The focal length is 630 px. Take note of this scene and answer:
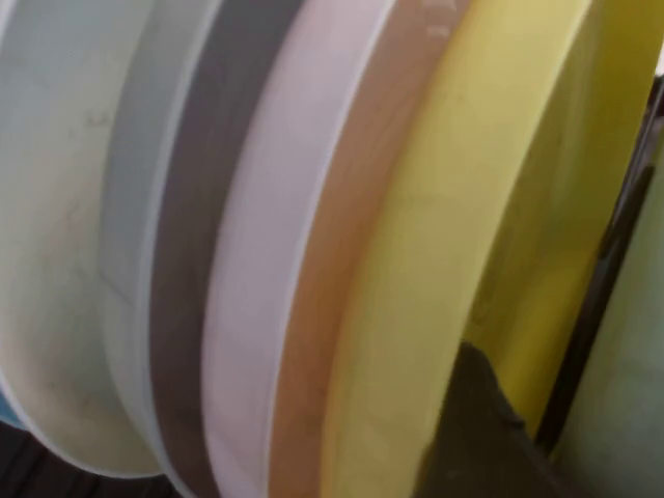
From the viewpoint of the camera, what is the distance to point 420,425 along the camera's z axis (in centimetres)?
8.0

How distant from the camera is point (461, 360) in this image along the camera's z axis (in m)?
0.10

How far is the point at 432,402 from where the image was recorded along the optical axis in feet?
0.26

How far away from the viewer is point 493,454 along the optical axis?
0.07 m

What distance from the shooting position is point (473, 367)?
3.92 inches

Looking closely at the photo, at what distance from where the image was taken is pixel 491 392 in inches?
3.59

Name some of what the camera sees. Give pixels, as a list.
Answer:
- mint plate [639,364]
- yellow plate [415,310]
